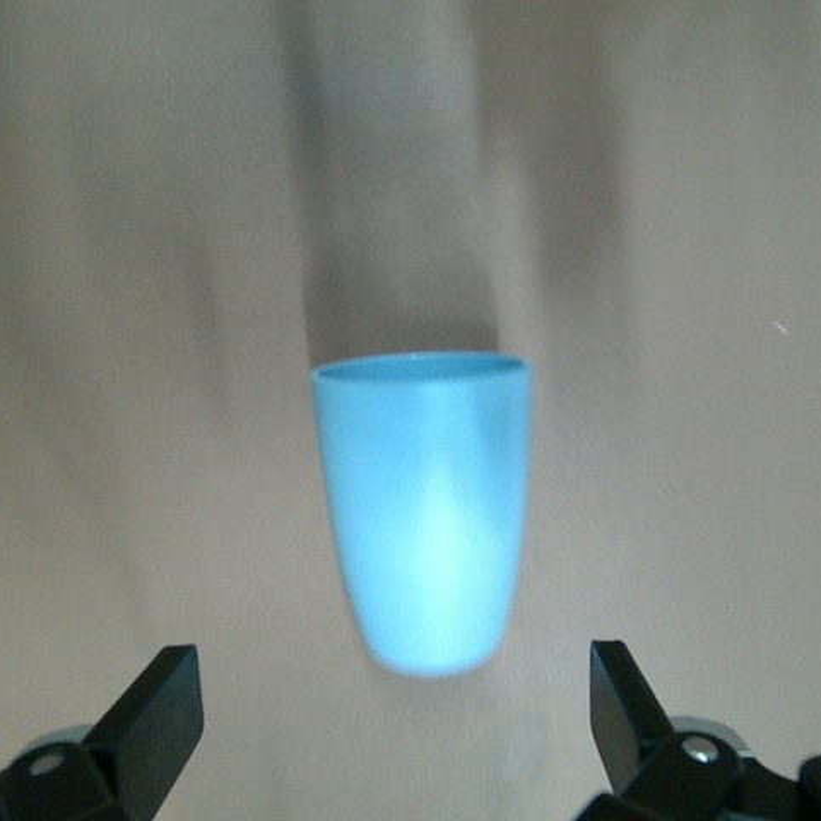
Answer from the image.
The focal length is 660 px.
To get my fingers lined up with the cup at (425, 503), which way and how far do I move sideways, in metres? 0.006m to the right
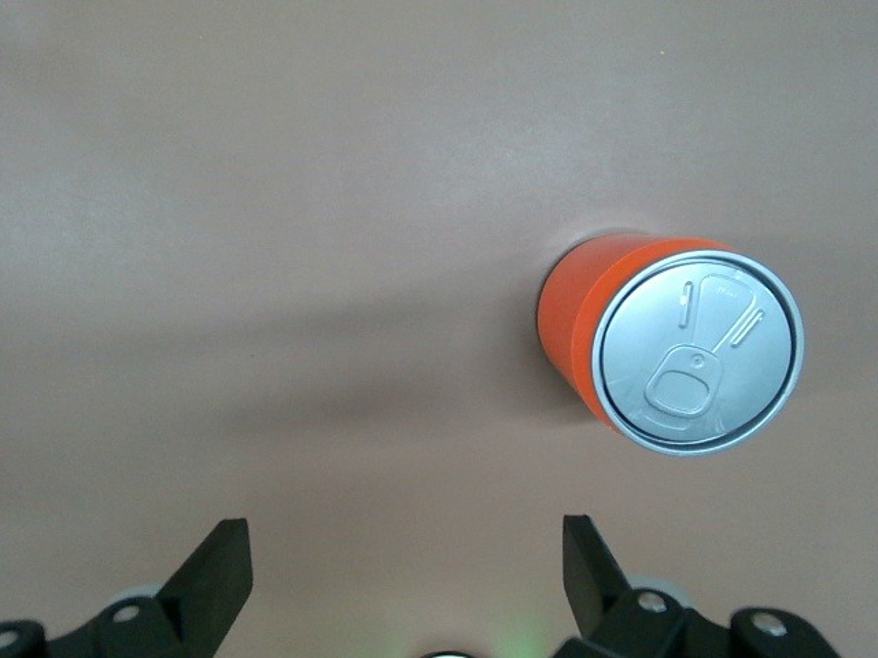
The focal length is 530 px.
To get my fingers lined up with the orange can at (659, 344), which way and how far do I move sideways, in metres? 0.183m to the right
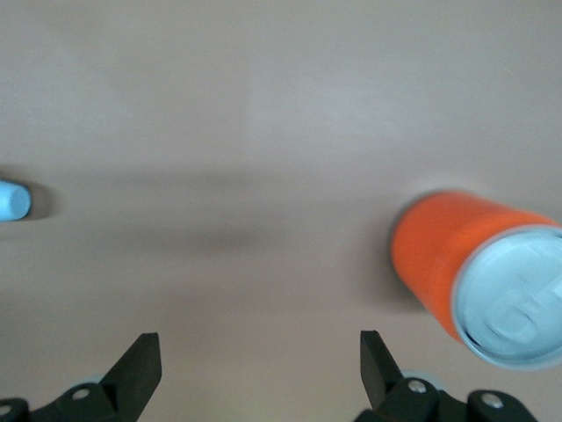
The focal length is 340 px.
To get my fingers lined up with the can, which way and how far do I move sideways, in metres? 0.216m to the right
